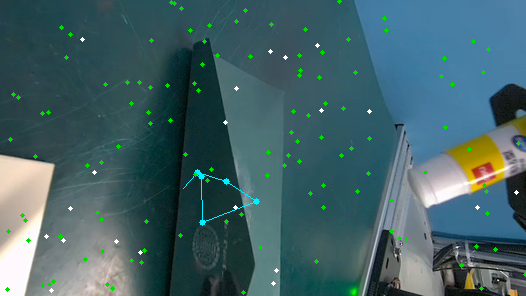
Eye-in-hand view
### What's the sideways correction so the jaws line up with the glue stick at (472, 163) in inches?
right by 5.6

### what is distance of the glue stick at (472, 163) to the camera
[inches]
6.4

